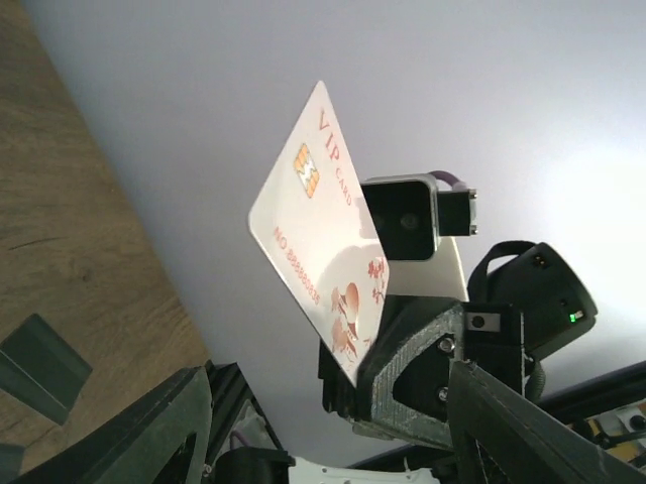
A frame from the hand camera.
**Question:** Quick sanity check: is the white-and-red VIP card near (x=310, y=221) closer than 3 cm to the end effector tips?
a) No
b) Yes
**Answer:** a)

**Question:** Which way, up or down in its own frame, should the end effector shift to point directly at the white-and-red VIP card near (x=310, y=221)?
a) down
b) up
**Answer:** b)

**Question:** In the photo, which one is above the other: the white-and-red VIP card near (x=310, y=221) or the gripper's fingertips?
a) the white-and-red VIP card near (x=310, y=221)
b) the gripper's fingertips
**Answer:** a)

